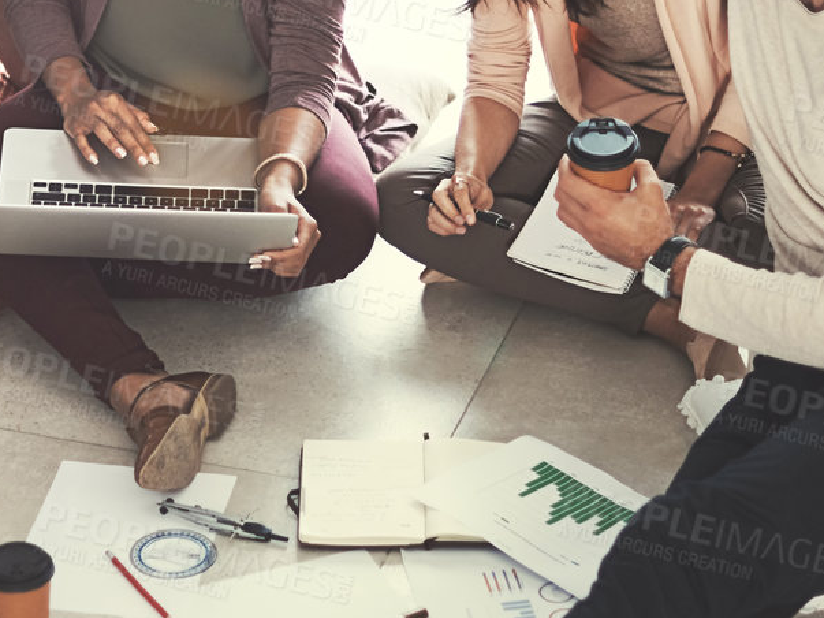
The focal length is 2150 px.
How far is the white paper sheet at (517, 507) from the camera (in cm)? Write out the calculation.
Edges: (426, 481), (592, 585)
Physical size: about 26.8 cm
Size in the image = sqrt((592 - 426)^2 + (585 - 481)^2) = 196 px
Distance from the camera = focal length * physical size / size in the image = 2150 * 26.8 / 196 = 294.0 cm
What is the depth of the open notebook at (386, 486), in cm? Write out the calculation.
Edges: (302, 445), (499, 445)
Physical size: about 27.4 cm
Size in the image = 499 - 302 = 197 px
Distance from the camera = focal length * physical size / size in the image = 2150 * 27.4 / 197 = 299.0 cm
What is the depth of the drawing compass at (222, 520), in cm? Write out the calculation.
Edges: (158, 504), (288, 542)
Physical size: about 18.4 cm
Size in the image = sqrt((288 - 158)^2 + (542 - 504)^2) = 135 px
Distance from the camera = focal length * physical size / size in the image = 2150 * 18.4 / 135 = 293.0 cm
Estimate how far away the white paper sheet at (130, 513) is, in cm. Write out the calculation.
Edges: (27, 537), (213, 537)
Physical size: about 25.5 cm
Size in the image = 213 - 27 = 186 px
Distance from the camera = focal length * physical size / size in the image = 2150 * 25.5 / 186 = 294.8 cm
